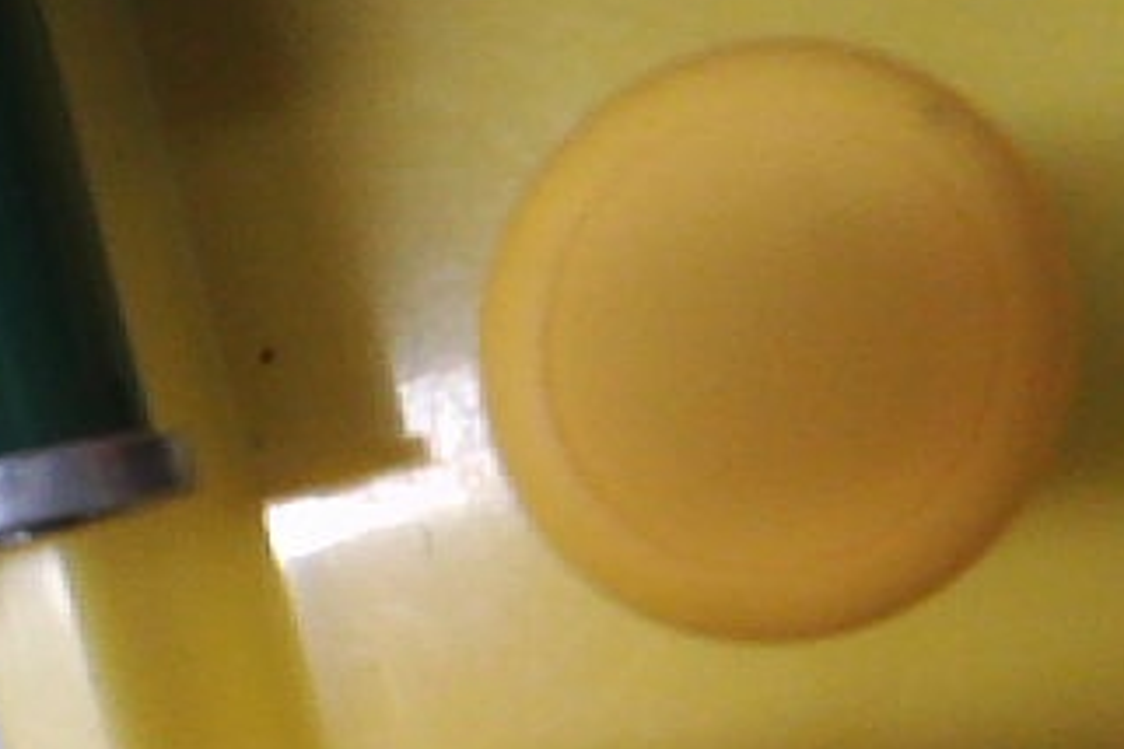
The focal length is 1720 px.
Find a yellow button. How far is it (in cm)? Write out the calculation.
Pixel: (782, 302)
Edge pixels: (779, 43), (779, 635)
Size in pixels = 635 − 43 = 592 px
Actual size ≈ 3.9 cm
Depth = focal length × actual size ÷ size in pixels = 1720 × 3.9 ÷ 592 = 11.3 cm
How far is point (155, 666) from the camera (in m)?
0.177
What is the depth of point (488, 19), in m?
0.189
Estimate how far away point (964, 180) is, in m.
0.112
